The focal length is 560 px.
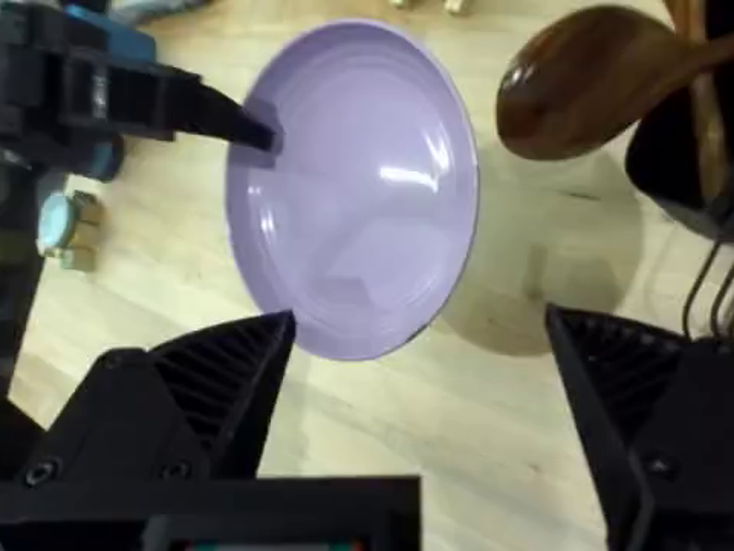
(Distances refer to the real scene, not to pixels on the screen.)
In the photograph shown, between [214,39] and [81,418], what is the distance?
0.714 meters

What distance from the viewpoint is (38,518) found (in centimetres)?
10.9

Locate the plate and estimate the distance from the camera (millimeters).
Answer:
[352,182], 311 millimeters

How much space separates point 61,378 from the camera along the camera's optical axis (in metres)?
0.849

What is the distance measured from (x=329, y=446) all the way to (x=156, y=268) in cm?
35.7

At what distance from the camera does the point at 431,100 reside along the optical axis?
267 millimetres

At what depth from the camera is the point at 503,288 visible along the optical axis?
45.5 centimetres

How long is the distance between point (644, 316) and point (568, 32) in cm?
25.1

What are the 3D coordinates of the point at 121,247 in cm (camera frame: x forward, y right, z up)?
(80.3, -33.8, 4.0)

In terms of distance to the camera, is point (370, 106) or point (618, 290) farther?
point (618, 290)

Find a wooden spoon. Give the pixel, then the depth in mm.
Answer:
(606,84), 218 mm

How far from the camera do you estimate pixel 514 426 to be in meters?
0.433

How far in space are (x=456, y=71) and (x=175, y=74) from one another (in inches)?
11.92

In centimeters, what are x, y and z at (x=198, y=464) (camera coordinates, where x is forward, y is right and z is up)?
(12.4, -3.6, -4.1)

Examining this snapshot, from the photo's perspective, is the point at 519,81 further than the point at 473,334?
No

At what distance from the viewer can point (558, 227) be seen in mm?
433

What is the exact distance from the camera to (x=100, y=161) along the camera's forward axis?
2.681 feet

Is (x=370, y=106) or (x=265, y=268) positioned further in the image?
(x=265, y=268)

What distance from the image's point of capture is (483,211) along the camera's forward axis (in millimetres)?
476
